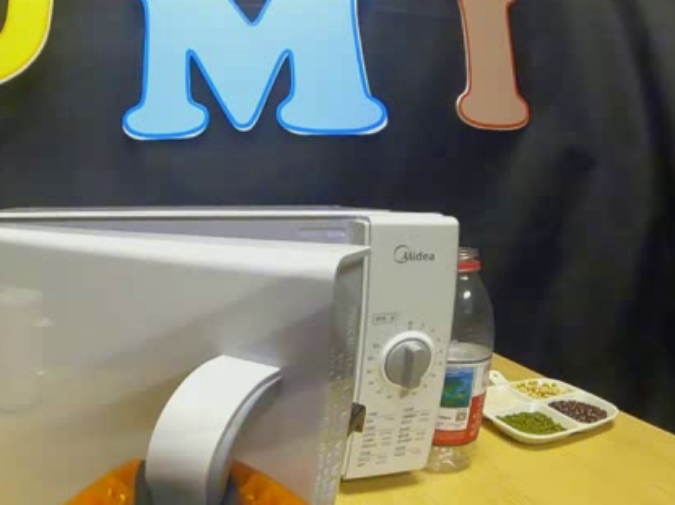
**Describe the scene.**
A white Midea microwave with its door ajar sits on a light wooden table, next to a clear plastic bottle and a white divided dish holding small beans or grains. Behind it is a black backdrop with large colourful letters. Orange gripper parts show at the bottom edge, near the door handle.

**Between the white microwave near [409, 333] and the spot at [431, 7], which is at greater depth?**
the spot at [431, 7]

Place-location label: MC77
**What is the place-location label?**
The place-location label is MC77.

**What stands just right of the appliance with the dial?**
Bottle

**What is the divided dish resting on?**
It is resting on a light wooden table.

